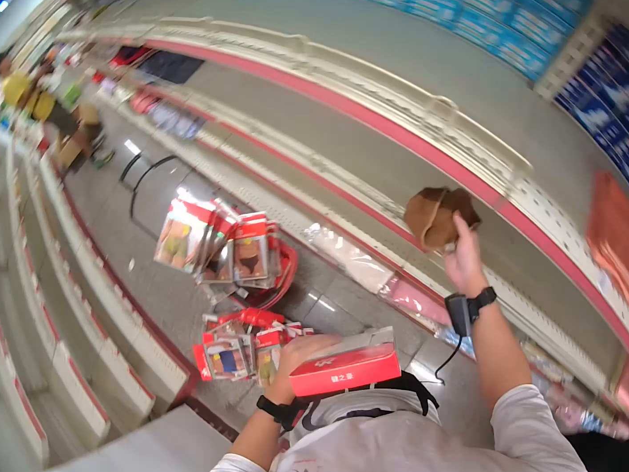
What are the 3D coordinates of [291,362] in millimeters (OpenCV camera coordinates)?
(-40, 203, 410)

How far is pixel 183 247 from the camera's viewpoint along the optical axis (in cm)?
73.2

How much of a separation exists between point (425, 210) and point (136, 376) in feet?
4.317

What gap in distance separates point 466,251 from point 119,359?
4.494 ft

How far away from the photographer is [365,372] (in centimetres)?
28.0

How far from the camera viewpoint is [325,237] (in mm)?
1216

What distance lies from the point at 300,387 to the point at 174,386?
1.247 meters

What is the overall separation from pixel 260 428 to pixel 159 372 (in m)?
1.122

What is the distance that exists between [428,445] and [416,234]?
1.097ft

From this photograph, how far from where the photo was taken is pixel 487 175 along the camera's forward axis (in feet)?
0.972

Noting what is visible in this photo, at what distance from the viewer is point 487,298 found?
0.373 meters

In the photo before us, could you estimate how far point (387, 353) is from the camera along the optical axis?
0.279 metres

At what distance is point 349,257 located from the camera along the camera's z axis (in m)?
1.218

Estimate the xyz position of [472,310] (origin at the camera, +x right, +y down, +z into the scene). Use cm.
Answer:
(24.9, 11.5, 36.8)

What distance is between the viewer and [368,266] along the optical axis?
46.43 inches

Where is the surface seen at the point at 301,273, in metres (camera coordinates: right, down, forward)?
(-0.075, 0.206, 1.510)

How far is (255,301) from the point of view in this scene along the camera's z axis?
4.025ft
